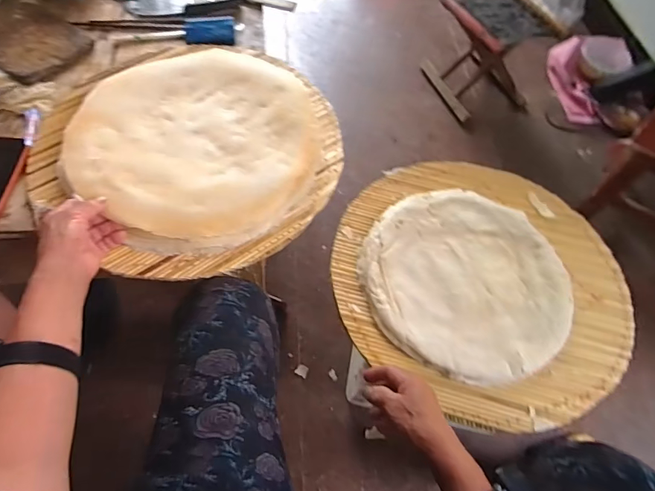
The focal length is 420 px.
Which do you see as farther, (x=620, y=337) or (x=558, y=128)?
(x=558, y=128)

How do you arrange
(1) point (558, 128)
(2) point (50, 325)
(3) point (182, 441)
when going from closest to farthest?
1. (2) point (50, 325)
2. (3) point (182, 441)
3. (1) point (558, 128)

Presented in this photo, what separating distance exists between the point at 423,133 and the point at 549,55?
56.4 centimetres

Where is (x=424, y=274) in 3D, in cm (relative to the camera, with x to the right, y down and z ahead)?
(16.6, 5.1, 75.1)

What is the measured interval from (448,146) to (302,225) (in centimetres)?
92.5

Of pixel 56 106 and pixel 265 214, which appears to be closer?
pixel 265 214

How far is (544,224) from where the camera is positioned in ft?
2.84

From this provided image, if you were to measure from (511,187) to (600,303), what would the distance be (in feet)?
0.87

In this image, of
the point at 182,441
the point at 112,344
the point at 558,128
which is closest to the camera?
the point at 182,441

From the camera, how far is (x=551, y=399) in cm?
68.3

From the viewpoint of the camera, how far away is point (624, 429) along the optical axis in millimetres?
960

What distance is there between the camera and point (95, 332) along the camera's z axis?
0.94 m

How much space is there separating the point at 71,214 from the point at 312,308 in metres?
0.67

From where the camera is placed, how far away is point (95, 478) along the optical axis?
87.6cm

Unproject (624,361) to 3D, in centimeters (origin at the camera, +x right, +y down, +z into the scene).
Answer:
(46.5, 18.4, 71.5)

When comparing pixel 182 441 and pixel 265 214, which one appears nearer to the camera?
pixel 182 441

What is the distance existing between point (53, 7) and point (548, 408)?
1.16 m

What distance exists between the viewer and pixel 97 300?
3.121 feet

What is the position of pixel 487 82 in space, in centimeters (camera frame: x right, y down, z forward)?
(51.5, -52.9, 142.7)

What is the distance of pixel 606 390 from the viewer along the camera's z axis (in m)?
0.69

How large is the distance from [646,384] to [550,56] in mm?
1090

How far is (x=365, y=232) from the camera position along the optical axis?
812mm

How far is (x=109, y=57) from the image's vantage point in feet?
2.42
